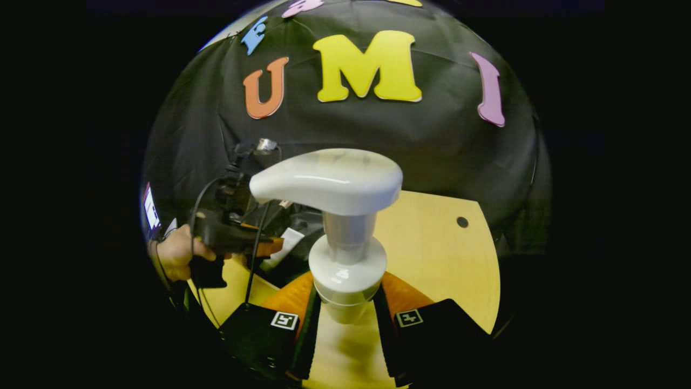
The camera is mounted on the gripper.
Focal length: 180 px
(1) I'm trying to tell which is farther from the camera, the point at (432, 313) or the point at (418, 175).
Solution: the point at (418, 175)
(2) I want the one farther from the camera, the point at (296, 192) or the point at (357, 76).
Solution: the point at (357, 76)
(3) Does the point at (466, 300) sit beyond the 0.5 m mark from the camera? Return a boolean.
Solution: false
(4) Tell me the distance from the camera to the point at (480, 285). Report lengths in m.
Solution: roughly 0.302 m
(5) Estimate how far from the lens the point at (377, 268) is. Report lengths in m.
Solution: roughly 0.089 m
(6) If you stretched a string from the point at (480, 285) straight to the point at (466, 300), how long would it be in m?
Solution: roughly 0.062 m
